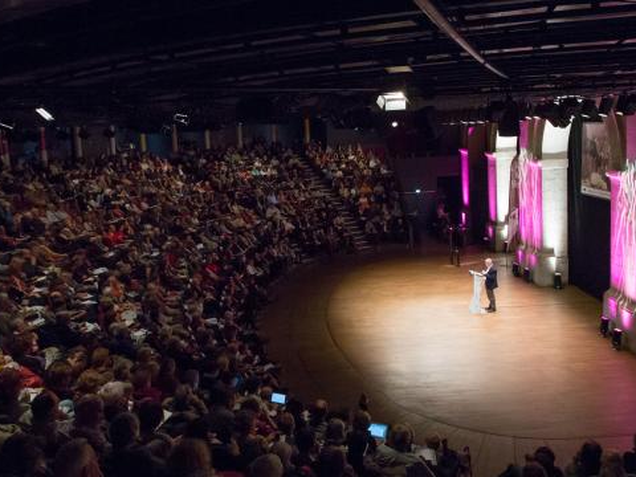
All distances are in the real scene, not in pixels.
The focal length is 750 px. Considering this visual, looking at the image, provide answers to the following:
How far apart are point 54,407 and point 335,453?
1.76 metres

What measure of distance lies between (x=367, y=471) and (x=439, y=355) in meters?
6.19

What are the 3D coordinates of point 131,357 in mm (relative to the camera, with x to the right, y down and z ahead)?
(-1775, 1131, 7206)

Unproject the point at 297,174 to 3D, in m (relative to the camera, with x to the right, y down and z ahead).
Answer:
(-0.66, -2.07, 24.36)

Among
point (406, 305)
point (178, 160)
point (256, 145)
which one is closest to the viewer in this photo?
point (406, 305)

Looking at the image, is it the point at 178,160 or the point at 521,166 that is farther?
the point at 178,160

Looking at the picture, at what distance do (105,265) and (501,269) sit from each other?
1108 centimetres

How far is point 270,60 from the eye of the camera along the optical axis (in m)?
9.54

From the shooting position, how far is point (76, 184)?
14.5 m

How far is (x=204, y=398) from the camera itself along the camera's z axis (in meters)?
6.32

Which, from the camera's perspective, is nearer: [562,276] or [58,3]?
[58,3]

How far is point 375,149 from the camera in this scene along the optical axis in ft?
92.4

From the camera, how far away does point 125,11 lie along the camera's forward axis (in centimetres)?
617

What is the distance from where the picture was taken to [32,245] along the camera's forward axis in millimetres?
10178

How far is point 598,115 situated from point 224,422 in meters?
7.96

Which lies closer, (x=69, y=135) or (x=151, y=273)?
(x=151, y=273)

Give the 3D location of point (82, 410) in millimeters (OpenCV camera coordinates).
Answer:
(-1409, 1028, 4528)

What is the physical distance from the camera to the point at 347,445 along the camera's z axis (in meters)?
5.90

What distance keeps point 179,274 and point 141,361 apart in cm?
554

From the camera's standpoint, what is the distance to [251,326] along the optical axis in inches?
477

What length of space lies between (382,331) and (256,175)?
10.4 m

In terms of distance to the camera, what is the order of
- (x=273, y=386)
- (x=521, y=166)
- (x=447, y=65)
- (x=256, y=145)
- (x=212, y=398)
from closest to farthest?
(x=212, y=398) < (x=273, y=386) < (x=447, y=65) < (x=521, y=166) < (x=256, y=145)

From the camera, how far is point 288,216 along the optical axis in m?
20.7
